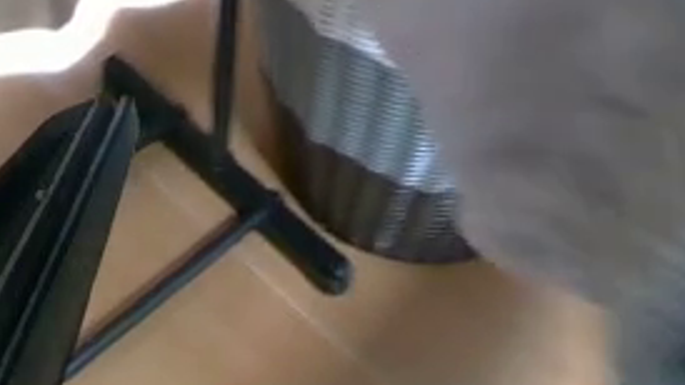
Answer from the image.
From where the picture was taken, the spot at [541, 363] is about 34.9 inches away.
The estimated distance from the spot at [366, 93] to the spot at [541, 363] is 15.1 inches.
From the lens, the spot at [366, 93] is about 27.4 inches away.
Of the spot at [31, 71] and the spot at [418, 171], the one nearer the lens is the spot at [418, 171].
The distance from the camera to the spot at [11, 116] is 35.8 inches.
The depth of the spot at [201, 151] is 35.7 inches.
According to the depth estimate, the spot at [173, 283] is 33.0 inches from the camera.
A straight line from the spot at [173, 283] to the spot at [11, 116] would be 10.8 inches long.
